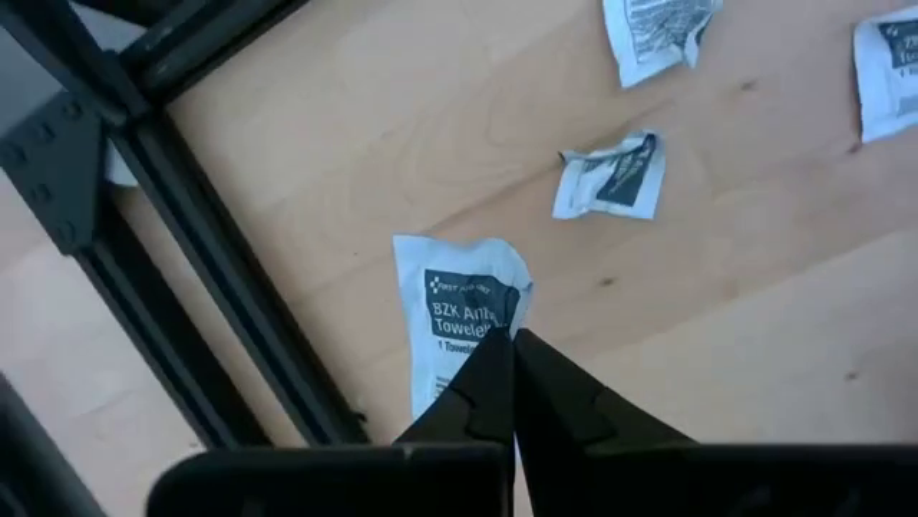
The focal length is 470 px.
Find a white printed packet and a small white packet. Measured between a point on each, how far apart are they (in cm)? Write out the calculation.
White printed packet: at (654, 28), depth: about 17.9 cm
Small white packet: at (610, 177), depth: about 19.3 cm
Offset across the image: about 5.7 cm
Depth offset = 19.3 - 17.9 = 1.4 cm
Total distance = sqrt(offset across the image^2 + depth offset^2) = sqrt(5.7^2 + 1.4^2) = 5.9 cm
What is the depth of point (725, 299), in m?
0.21
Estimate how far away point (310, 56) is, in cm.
20.8
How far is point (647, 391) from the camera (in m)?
0.22
